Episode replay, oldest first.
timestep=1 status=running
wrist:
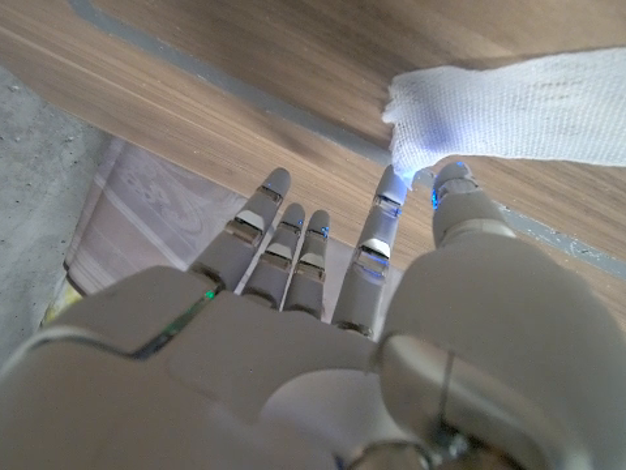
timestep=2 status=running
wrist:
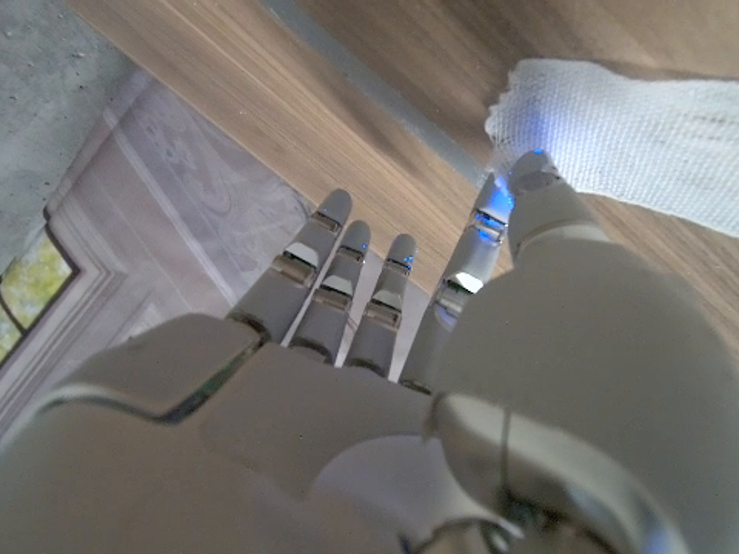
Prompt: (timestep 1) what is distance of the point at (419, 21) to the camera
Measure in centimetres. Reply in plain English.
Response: Somewhere near 10.0 centimetres.

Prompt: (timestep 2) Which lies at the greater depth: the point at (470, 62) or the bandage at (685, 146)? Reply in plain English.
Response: The point at (470, 62) is deeper.

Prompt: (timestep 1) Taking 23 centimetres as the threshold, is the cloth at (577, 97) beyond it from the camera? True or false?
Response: False

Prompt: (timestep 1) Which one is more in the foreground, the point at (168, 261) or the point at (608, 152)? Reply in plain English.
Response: Going with the point at (608, 152).

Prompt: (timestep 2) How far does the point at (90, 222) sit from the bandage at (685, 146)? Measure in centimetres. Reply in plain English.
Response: It's about 48.9 centimetres.

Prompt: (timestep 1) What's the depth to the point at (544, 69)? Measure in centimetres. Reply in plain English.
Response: The depth is 9.6 centimetres.

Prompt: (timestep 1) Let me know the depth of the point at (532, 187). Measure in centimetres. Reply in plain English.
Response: The depth is 15.0 centimetres.

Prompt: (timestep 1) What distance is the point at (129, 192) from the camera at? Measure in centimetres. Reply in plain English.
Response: Depth: 41.9 centimetres.

